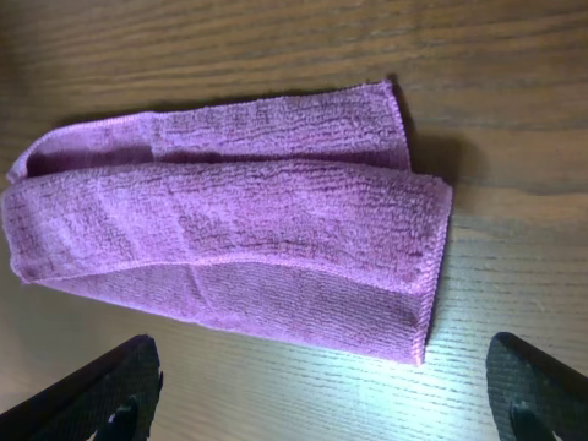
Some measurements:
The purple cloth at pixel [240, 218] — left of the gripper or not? Yes.
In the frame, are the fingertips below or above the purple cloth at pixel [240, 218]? Below.
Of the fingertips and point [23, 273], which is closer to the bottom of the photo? The fingertips.
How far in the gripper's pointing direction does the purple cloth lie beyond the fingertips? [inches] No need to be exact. 4 in.
